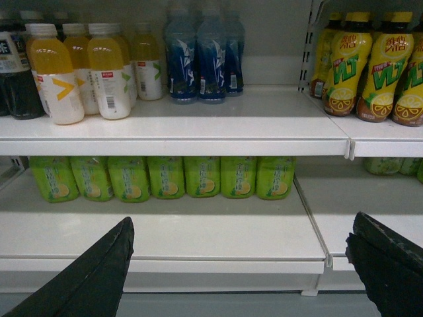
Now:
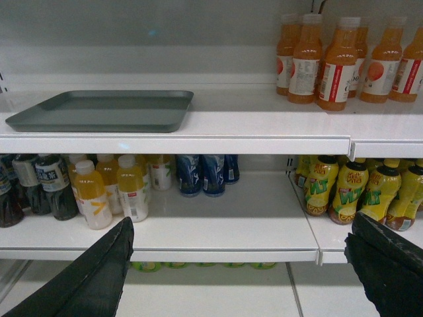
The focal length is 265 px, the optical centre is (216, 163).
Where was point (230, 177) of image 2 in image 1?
[232, 86]
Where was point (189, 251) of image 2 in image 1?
[180, 141]
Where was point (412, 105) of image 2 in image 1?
out of view
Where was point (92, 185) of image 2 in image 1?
[54, 57]
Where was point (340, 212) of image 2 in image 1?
[373, 101]
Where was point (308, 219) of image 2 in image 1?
[331, 118]
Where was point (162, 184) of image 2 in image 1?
[150, 91]
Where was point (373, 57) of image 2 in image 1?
out of view
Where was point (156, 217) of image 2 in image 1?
[140, 117]
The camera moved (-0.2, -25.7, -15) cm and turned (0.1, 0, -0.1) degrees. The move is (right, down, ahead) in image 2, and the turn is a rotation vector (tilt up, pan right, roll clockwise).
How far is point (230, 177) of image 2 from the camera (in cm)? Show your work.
In image 1: (232, 86)
Lens distortion: small
With the camera's turn undone = (232, 86) rotated by (-0.1, 0, 0.1) degrees = (232, 87)
Disparity in y = 87 - 177 = -90 px
Pixels from centre = 87 - 163 = -76 px
Depth = (focal length * move down - pixels from centre * move ahead) / disparity = (265 * (-25.7) - (-76) * (-15)) / (-90) = (-6810.5 - 1140) / (-90) = -7950.5 / (-90) = 88.3 cm
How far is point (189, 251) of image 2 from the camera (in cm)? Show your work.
In image 1: (180, 141)
Lens distortion: small
With the camera's turn undone = (180, 141) rotated by (-0.1, 0, 0.1) degrees = (180, 141)
Disparity in y = 141 - 251 = -110 px
Pixels from centre = 141 - 163 = -22 px
Depth = (focal length * move down - pixels from centre * move ahead) / disparity = (265 * (-25.7) - (-22) * (-15)) / (-110) = (-6810.5 - 330) / (-110) = -7140.5 / (-110) = 64.9 cm
